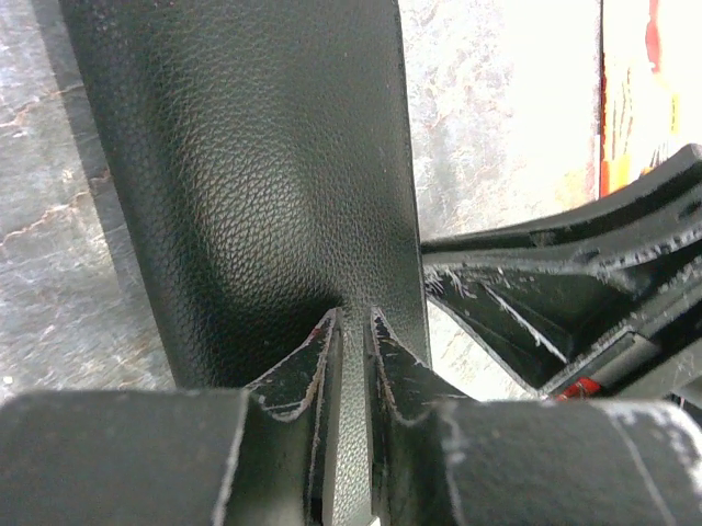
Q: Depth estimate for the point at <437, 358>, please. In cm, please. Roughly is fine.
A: approximately 24 cm
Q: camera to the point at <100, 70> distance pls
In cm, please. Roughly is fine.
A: approximately 10 cm
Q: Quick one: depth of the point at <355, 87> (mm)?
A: approximately 152 mm
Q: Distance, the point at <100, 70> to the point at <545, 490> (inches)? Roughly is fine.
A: approximately 5 in
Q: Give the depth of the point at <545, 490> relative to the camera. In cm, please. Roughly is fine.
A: approximately 3 cm
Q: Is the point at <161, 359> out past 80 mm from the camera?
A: yes
